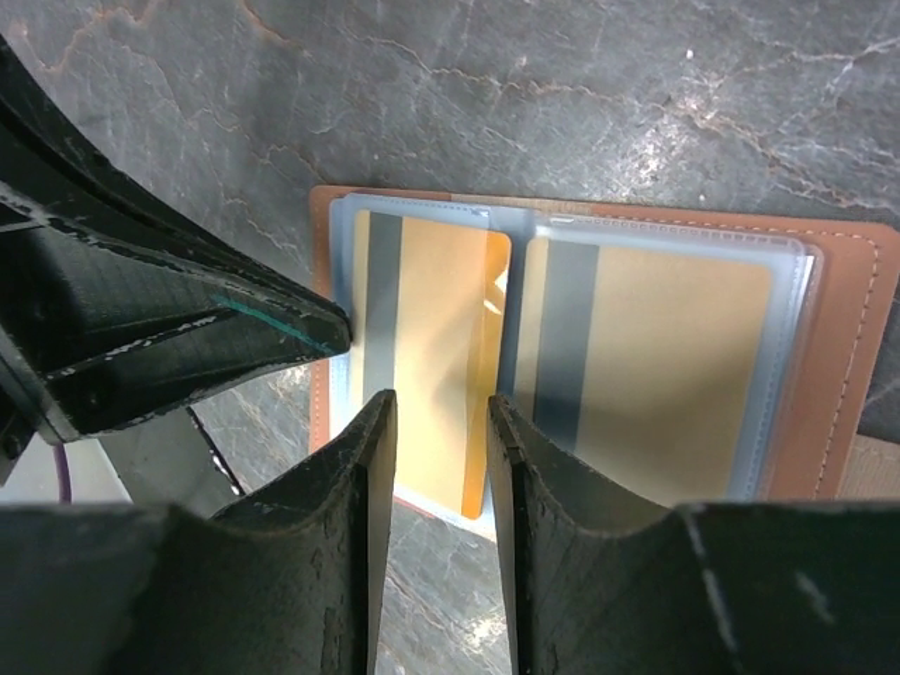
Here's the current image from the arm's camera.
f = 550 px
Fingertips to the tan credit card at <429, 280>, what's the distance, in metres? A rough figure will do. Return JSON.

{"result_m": 0.04}

